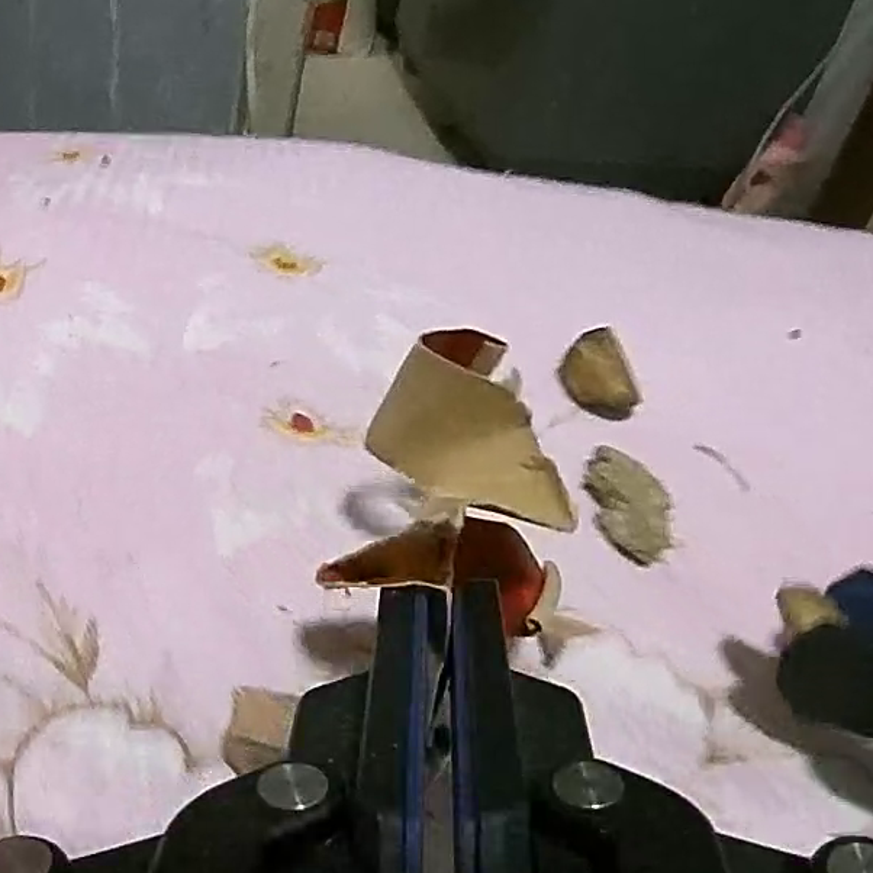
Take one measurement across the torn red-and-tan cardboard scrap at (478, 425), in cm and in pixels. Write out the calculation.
True size ~ 2.9 cm
Opposite edges: (393, 379), (556, 467)
Apparent size = sqrt((556 - 393)**2 + (467 - 379)**2) = 185 px
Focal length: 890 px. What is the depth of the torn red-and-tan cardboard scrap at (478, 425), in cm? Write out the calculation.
Distance from the camera = focal length * true size / apparent size = 890 * 2.9 / 185 = 14.0 cm
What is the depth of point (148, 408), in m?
0.163
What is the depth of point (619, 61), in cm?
109.4
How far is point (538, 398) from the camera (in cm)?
20.3
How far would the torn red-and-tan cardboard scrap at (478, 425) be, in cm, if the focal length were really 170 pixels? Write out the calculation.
Distance from the camera = focal length * true size / apparent size = 170 * 2.9 / 185 = 2.7 cm
